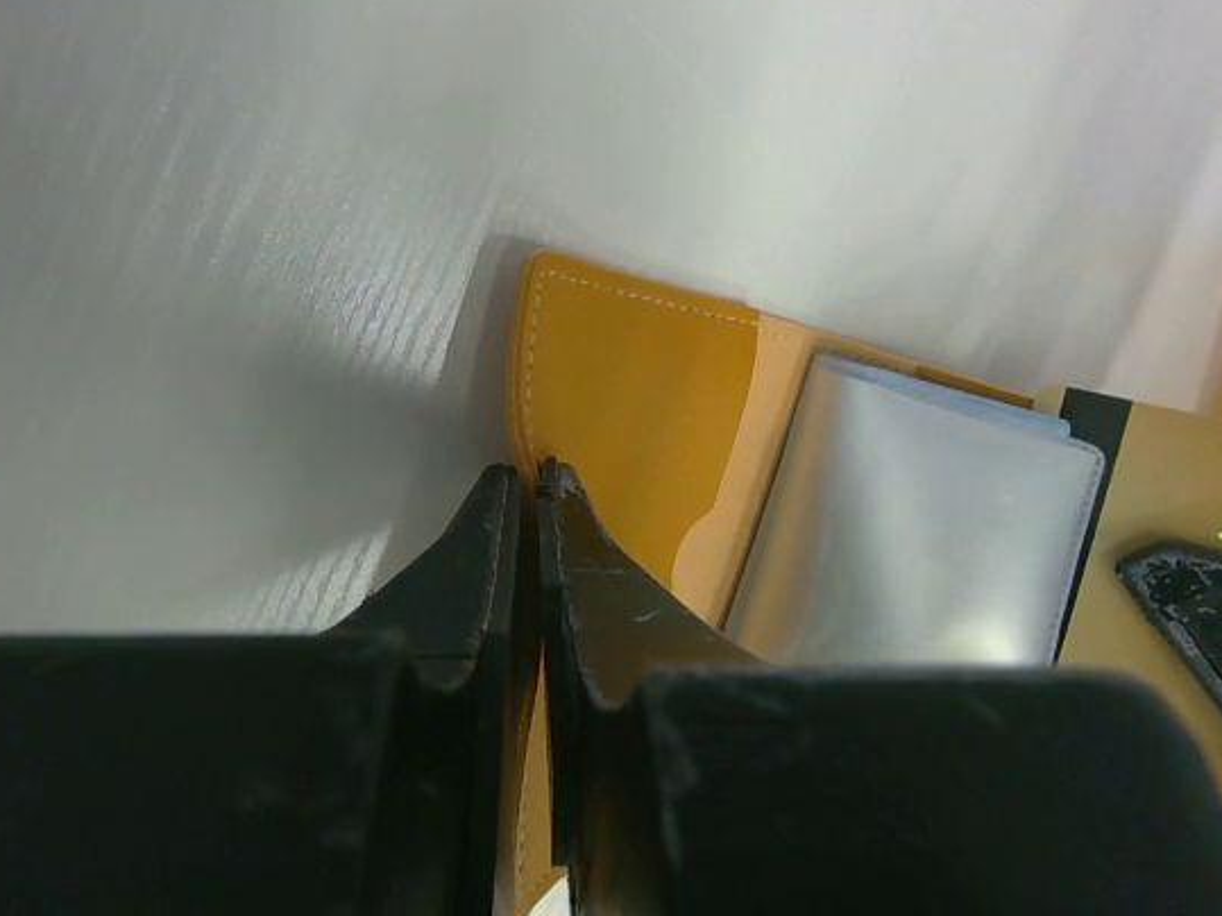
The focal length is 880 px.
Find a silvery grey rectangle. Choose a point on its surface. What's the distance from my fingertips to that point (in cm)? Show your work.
Where the fingertips would meet: at (526, 480), depth ≈ 14.9 cm
Silvery grey rectangle: at (912, 543), depth ≈ 18.3 cm
Forward = object depth - fingertip depth = 18.3 - 14.9 = 3.4 cm
Right of the fingertips ≈ 8.2 cm
Down from the fingertips ≈ 1.8 cm
Straight-line distance = √(forward² + right² + down²) = √(3.4² + 8.2² + 1.8²) = 9.1 cm
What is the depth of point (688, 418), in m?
0.170
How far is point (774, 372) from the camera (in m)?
0.181
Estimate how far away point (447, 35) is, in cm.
13.5
